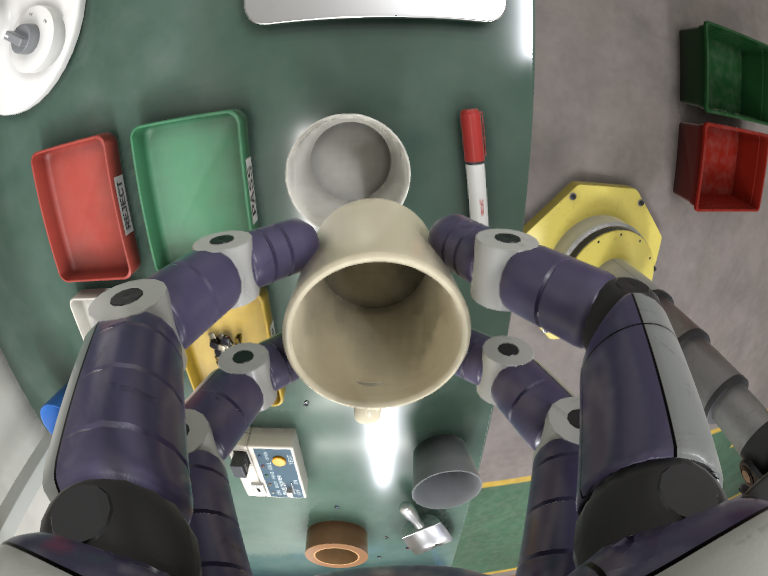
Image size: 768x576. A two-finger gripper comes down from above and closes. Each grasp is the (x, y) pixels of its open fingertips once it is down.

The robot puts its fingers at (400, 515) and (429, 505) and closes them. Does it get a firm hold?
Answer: Yes

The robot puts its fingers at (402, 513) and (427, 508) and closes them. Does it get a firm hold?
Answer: Yes

